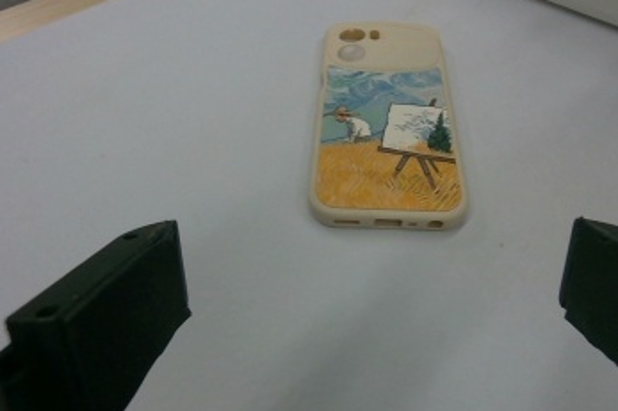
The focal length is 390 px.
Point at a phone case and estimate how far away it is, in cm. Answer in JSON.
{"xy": [387, 184], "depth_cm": 19.7}
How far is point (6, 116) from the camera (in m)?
0.238
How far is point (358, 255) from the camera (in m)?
0.186
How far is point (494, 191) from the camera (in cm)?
20.9
